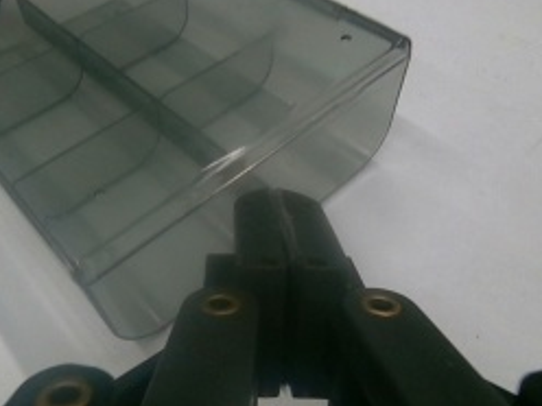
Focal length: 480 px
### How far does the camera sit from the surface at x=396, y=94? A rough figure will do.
It's about 7 inches away.

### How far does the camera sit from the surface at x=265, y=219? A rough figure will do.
It's about 4 inches away.

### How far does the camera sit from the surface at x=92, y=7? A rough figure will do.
It's about 10 inches away.

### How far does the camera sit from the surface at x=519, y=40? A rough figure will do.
It's about 9 inches away.

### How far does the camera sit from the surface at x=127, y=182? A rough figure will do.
It's about 7 inches away.

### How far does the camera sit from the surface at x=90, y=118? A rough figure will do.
It's about 8 inches away.

